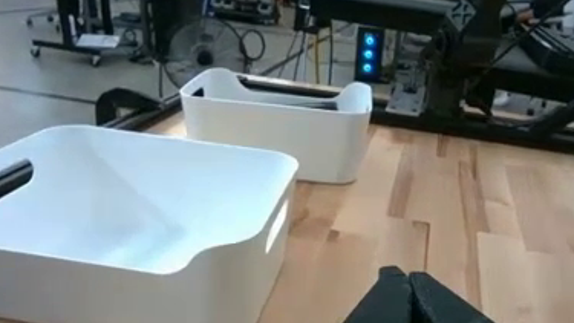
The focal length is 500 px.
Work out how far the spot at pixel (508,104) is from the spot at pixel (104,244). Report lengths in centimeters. 77.0
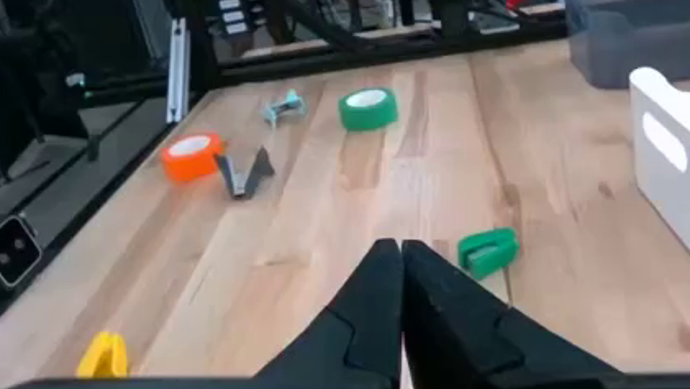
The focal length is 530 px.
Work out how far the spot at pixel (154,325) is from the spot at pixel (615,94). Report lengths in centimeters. 46.5
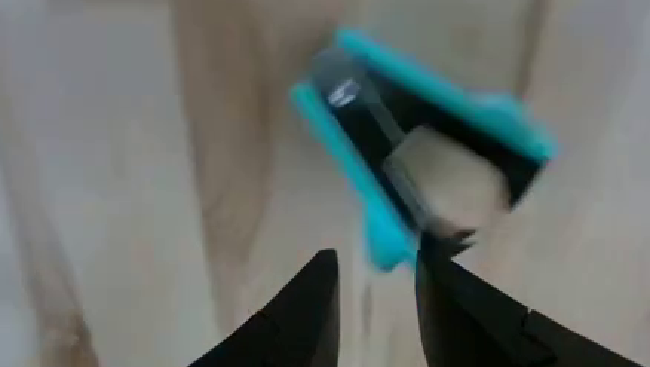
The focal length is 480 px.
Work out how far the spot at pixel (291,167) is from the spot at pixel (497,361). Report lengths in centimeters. 7.7
